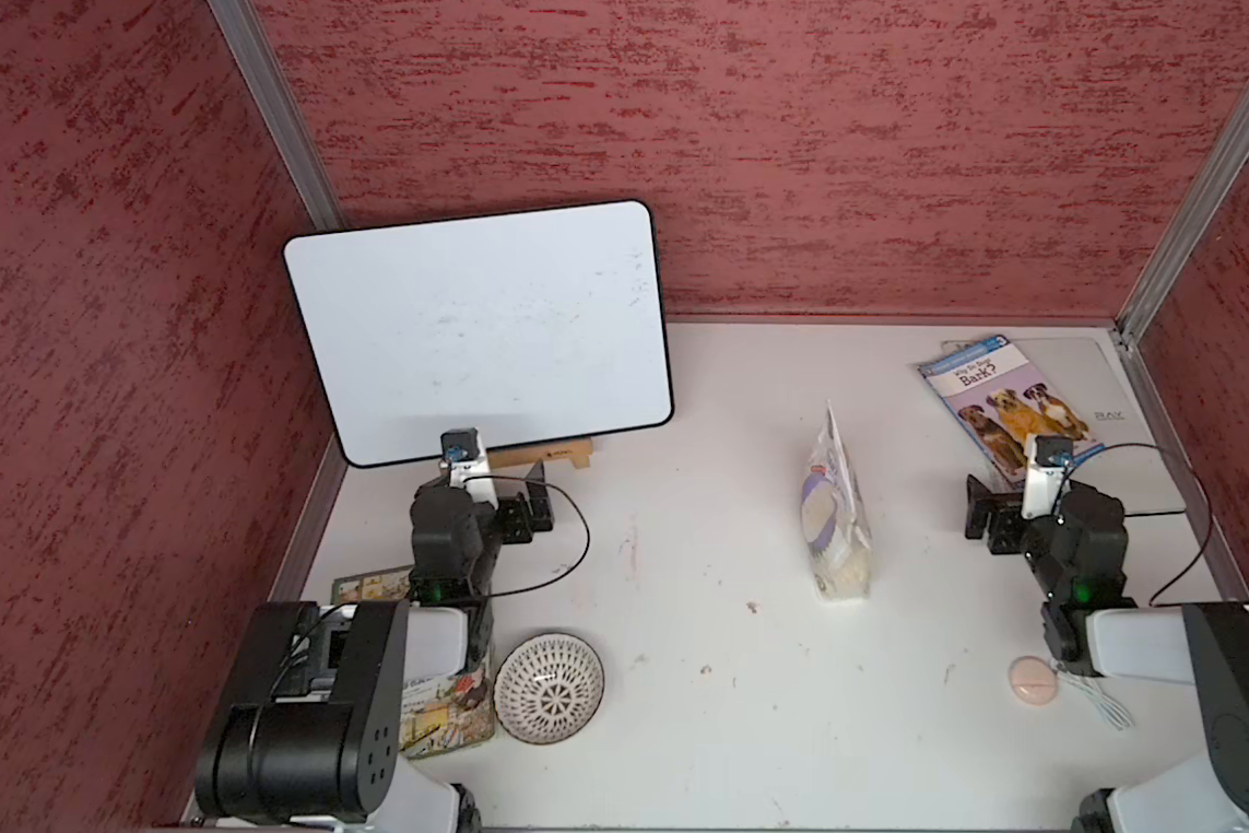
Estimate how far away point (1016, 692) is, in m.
0.870
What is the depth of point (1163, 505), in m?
1.030
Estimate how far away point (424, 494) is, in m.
0.749
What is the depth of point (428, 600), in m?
0.741
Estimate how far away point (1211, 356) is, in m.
1.090
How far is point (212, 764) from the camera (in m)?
0.444
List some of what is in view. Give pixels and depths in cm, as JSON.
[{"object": "oats bag white purple", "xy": [837, 538], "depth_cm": 86.8}, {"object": "pink round case", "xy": [1033, 679], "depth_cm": 87.2}]
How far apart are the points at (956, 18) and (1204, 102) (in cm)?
35.1
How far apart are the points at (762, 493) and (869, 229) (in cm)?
41.5
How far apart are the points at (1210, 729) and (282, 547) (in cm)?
102.5
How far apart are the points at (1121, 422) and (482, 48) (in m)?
0.979
